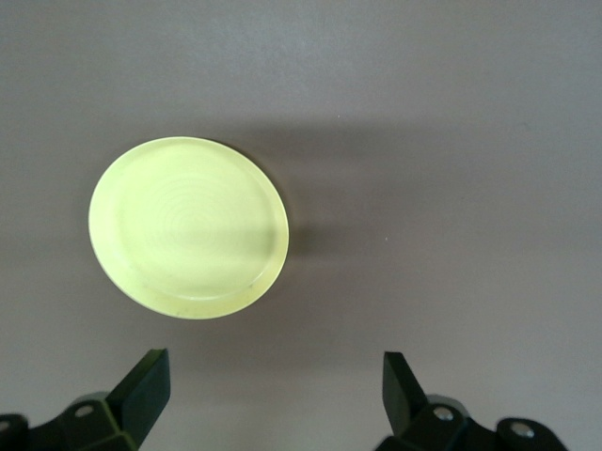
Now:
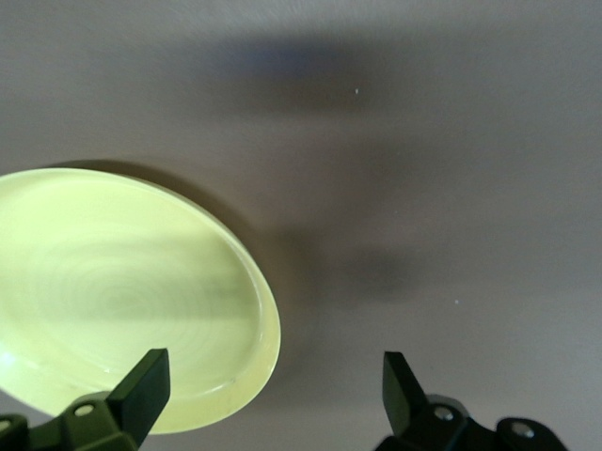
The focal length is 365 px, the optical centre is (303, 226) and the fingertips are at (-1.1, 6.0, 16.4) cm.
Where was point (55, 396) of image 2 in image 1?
[134, 289]
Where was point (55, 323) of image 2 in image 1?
[147, 238]
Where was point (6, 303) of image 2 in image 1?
[121, 221]
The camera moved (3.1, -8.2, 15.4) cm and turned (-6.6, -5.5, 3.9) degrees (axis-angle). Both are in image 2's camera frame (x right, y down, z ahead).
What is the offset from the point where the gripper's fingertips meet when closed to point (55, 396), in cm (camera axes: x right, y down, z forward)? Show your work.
Match in image 1: (134, 289)
Lens distortion: small
Without the rotation = (134, 289) rotated by (6.6, 5.5, -3.9) degrees = (180, 254)
Parallax in y = 254 - 396 = -142 px
Pixels from centre = 254 - 226 = 28 px
Depth = (focal length * move down - pixels from centre * move ahead) / parallax = (365 * (-8.2) - 28 * 15.4) / (-142) = (-2993 - 431.2) / (-142) = -3424.2 / (-142) = 24.1 cm
Right of the camera = (x - centre x) * depth / focal length = (55 - 303) * 24.1 / 365 = -16.4 cm
Down from the camera = (y - centre y) * depth / focal length = (396 - 226) * 24.1 / 365 = 11.2 cm
From the fingertips = (right, down, depth) - fingertips = (-16.4, 11.2, 24.1) - (-1.1, 6.0, 16.4) = (-15.3, 5.2, 7.7) cm
Between the fingers? no
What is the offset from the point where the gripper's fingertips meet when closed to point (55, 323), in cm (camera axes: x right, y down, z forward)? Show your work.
Match in image 1: (147, 238)
Lens distortion: small
Without the rotation = (147, 238) rotated by (6.6, 5.5, -3.9) degrees = (186, 205)
Parallax in x = 186 - 55 = 131 px
Pixels from centre = 186 - 303 = -117 px
Depth = (focal length * move right - pixels from centre * move ahead) / parallax = (365 * 3.1 - (-117) * 15.4) / 131 = (1131.5 - (-1801.8)) / 131 = 2933.3 / 131 = 22.4 cm
Right of the camera ≈ -15.4 cm
Down from the camera ≈ 6.0 cm
From the fingertips = (right, down, depth) - fingertips = (-15.4, 6.0, 22.4) - (-1.1, 6.0, 16.4) = (-14.3, 0.0, 6.0) cm
Between the fingers? no
